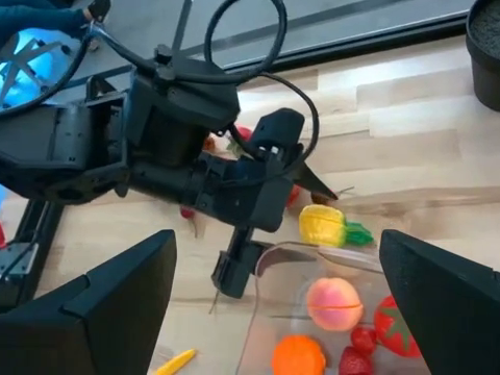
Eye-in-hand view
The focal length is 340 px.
Left or right: which way must the jaws travel to line up with the strawberry @ 363,336? Answer: right
What vertical offset, in the gripper frame, lies between the strawberry @ 363,336 and the gripper's approach axis? Answer: 19.5 centimetres down
how much further forward from fingertips to the strawberry @ 363,336 Answer: 15.8 centimetres
